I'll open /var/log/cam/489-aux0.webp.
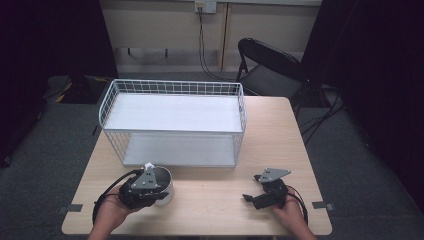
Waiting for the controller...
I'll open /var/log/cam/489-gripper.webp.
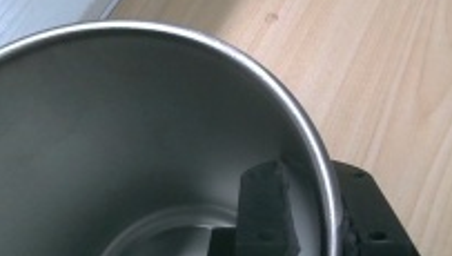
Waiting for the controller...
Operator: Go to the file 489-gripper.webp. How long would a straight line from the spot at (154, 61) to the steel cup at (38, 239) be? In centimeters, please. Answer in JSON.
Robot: {"estimate_cm": 7.1}
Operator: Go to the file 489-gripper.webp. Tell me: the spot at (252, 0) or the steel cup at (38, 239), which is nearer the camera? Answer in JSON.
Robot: {"estimate": "steel cup at (38, 239)"}
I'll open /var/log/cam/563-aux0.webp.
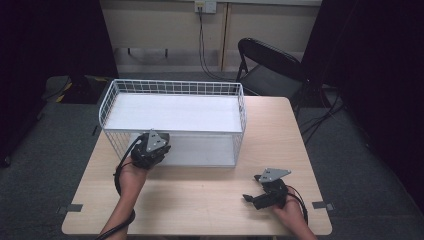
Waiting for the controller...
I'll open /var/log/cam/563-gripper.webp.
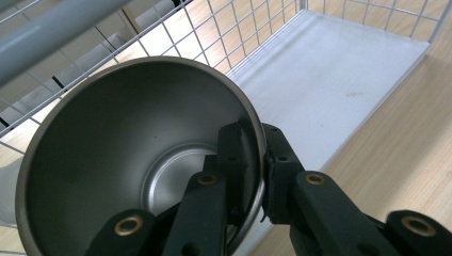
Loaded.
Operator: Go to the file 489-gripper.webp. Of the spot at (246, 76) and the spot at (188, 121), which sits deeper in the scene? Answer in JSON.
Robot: {"estimate": "spot at (188, 121)"}
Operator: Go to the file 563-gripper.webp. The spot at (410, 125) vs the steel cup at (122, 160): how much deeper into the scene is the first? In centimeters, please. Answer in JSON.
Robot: {"estimate_cm": 5.1}
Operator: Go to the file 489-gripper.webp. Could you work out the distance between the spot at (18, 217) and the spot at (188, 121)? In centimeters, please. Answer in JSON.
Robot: {"estimate_cm": 5.7}
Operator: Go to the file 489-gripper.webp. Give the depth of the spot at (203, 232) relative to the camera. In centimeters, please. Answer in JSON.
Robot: {"estimate_cm": 17.1}
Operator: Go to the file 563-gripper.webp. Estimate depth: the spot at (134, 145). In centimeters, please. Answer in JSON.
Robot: {"estimate_cm": 15.7}
